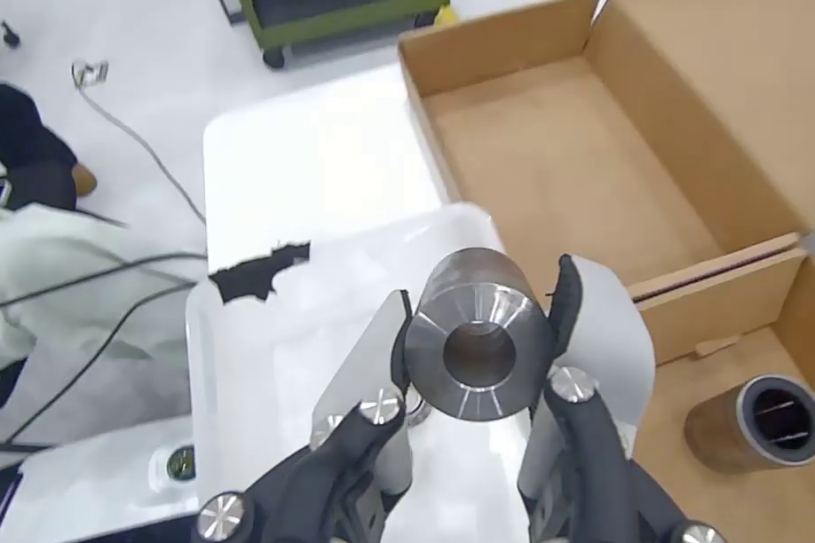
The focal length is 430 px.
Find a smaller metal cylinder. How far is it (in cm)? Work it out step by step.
Location: (764, 422)
Endpoints: (750, 380), (759, 468)
Apparent size = √((759 − 750)² + (468 − 380)²) = 88 px
Physical size ≈ 4.9 cm
Distance = focal length × physical size ÷ apparent size = 430 × 4.9 ÷ 88 = 23.9 cm
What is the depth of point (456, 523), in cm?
27.8
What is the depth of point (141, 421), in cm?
90.4
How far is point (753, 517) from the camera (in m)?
0.262
